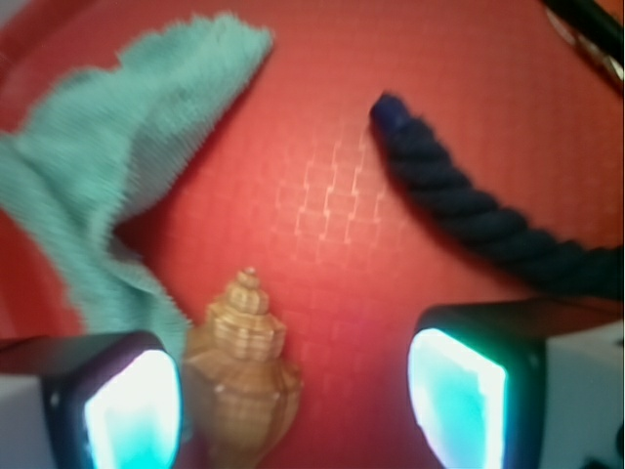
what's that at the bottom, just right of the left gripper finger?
a tan spiral seashell
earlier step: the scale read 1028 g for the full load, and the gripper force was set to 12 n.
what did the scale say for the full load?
1028 g
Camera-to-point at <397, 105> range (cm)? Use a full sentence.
In camera coordinates, the point at <397, 105> has a depth of 10.3 centimeters.
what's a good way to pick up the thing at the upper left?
pinch a raised fold of the cloth and lift slowly so it doesn't drag anything along.
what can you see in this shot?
a teal cloth, a spiral seashell, a dark blue rope and part of a black object with a shiny edge, all on a red textured surface, with two glowing gripper fingers at the bottom.
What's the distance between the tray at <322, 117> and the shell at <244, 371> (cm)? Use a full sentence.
As the crow flies, the tray at <322, 117> to the shell at <244, 371> is 8.9 centimeters.
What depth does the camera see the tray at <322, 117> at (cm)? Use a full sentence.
The estimated depth of the tray at <322, 117> from the camera is 11.7 centimeters.
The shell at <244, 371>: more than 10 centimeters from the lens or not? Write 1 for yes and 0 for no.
0
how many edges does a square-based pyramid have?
eight
